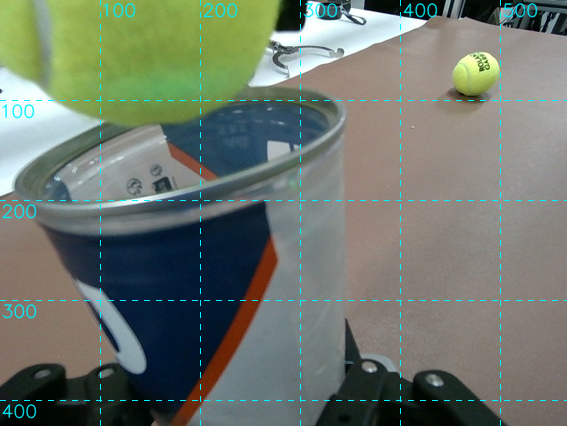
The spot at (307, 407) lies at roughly 96 mm from the camera.
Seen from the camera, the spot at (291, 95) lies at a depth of 114 mm.
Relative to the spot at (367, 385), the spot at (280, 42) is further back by 757 mm.
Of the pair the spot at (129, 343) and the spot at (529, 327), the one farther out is the spot at (529, 327).
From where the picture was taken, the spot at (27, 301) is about 294 mm away.
